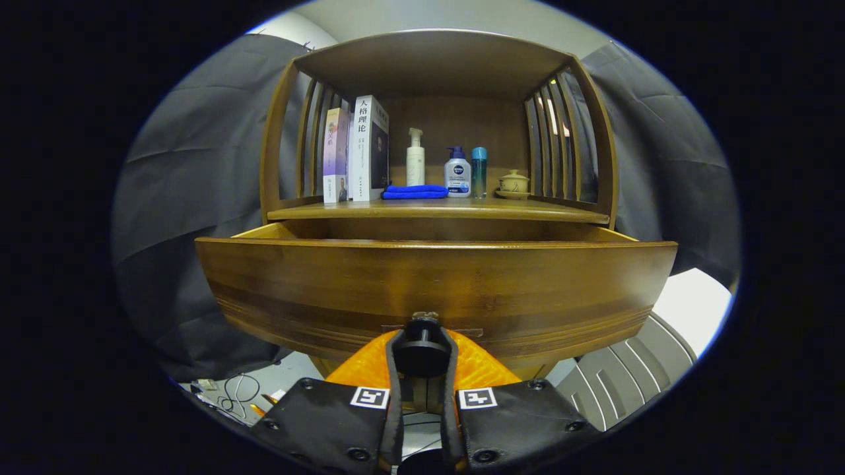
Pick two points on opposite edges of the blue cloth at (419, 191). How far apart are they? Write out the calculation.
True size ~ 13.8 cm
Edge pixels: (382, 192), (447, 191)
Size in the image = sqrt((447 - 382)**2 + (192 - 191)**2) = 65 px
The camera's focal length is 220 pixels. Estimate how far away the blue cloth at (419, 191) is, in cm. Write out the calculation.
Distance from the camera = focal length * true size / size in the image = 220 * 13.8 / 65 = 46.7 cm
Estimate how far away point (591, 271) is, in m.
0.13
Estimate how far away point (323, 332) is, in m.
0.17
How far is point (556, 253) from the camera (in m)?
0.13
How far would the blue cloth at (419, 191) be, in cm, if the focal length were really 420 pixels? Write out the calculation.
Distance from the camera = focal length * true size / size in the image = 420 * 13.8 / 65 = 89.2 cm
